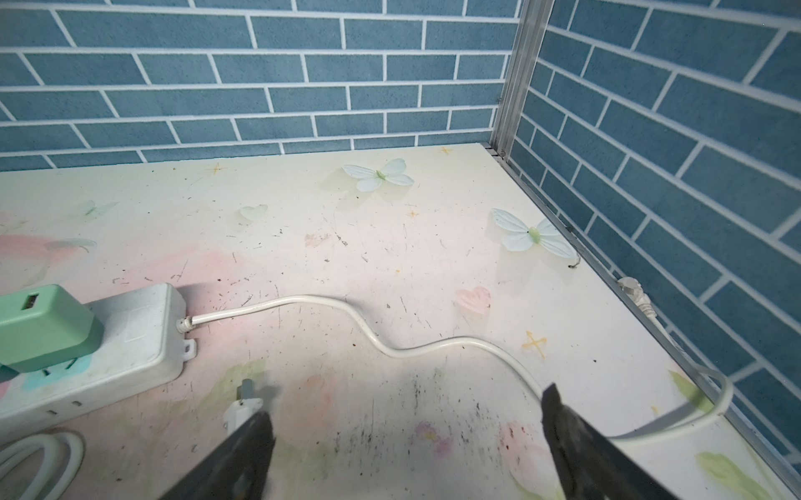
Operator: Given the gripper's current pointing direction, how far ahead of the fingertips is the long white power strip at (143, 353) in inches?
Robot: 3.7 inches
Operator: How much left-right adjustment before the fingers are lined up with the long white power strip at (143, 353) in inches?
Robot: 7.4 inches left
